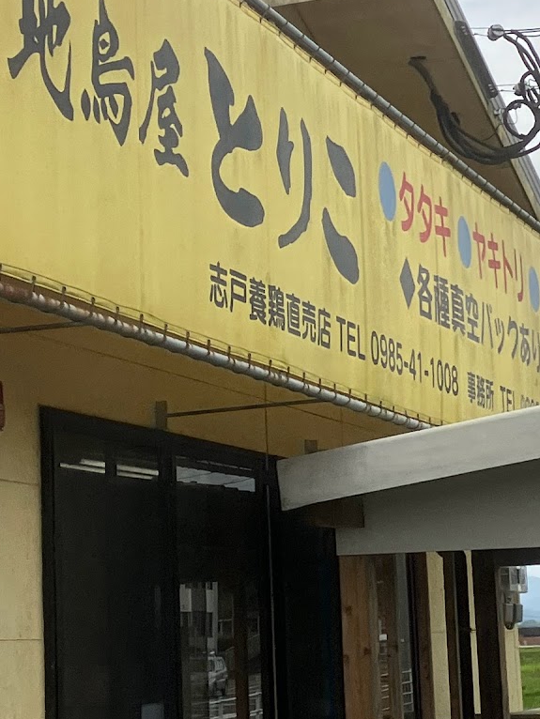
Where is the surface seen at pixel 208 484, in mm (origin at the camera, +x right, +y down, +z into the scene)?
(-400, 809, 9069)

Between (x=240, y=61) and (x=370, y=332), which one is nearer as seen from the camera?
(x=240, y=61)

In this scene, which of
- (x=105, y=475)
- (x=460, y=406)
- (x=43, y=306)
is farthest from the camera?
(x=460, y=406)

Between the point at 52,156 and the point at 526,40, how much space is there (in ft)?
24.9

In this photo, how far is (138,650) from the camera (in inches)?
312

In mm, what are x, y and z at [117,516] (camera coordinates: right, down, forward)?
(-852, 881, 7889)

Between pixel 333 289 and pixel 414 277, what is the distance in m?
1.36

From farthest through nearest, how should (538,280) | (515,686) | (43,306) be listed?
(515,686) → (538,280) → (43,306)

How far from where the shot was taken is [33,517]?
7132 millimetres

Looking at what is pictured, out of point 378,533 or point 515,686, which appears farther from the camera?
point 515,686

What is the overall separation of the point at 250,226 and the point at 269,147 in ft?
1.66

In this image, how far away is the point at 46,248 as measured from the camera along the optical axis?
199 inches

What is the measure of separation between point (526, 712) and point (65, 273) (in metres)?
9.22

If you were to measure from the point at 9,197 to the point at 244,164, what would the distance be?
77.1 inches

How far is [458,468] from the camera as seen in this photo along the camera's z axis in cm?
666

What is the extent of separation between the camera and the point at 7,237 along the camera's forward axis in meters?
4.84

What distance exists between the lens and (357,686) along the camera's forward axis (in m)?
7.48

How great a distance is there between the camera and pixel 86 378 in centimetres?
771

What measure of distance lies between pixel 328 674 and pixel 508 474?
13.3 ft

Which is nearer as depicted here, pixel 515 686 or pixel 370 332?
pixel 370 332

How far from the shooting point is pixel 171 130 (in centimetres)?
597

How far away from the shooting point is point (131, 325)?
555 cm

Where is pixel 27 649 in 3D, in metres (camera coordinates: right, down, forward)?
(-1.19, 1.42, 6.96)
